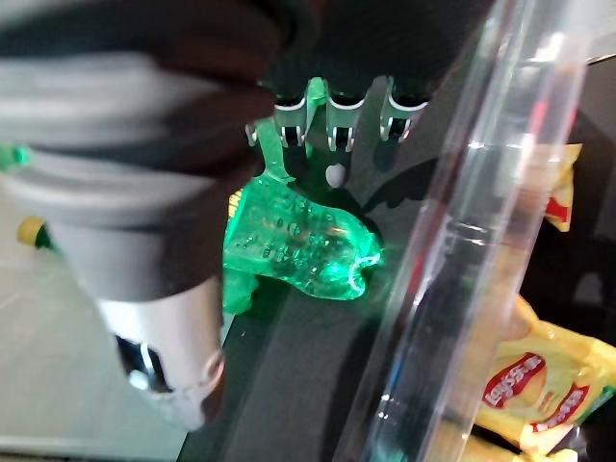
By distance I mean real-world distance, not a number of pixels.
How much distance lies between point 441,59 and point 340,340, point to point? around 209 mm
How far away does point 340,340 sit from the point where this was shot? around 247 mm
What distance separates point 441,59 from the camera? around 79 mm
depth of point 269,70 relative to point 110,294, how much more around 21 mm
Can you see whether point 180,308 or point 344,111 is farther from the camera? point 344,111
Tell me how far into the scene point 156,313 sits, measured from the camera. around 64 mm
